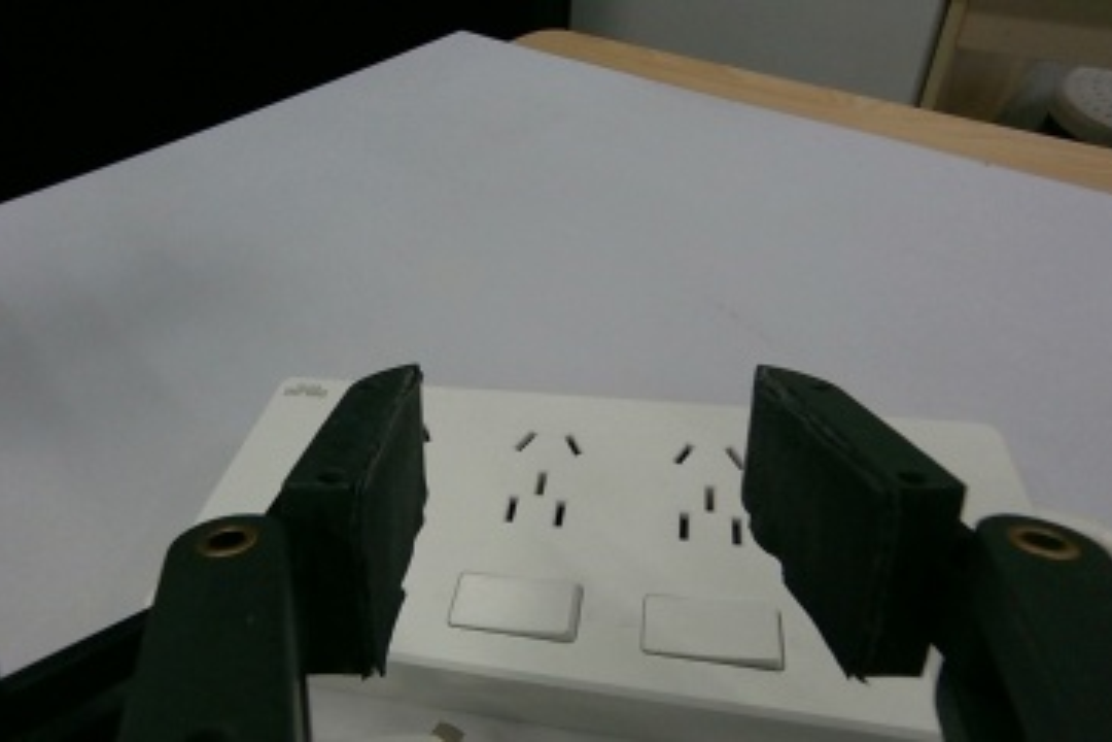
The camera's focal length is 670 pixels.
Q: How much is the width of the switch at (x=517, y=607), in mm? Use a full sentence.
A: The switch at (x=517, y=607) has a width of 12 mm.
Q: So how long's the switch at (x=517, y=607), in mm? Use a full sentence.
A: At full length, the switch at (x=517, y=607) measures close to 29 mm.
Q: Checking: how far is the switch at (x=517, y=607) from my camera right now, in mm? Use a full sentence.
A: The estimated depth of the switch at (x=517, y=607) from the camera is 153 mm.
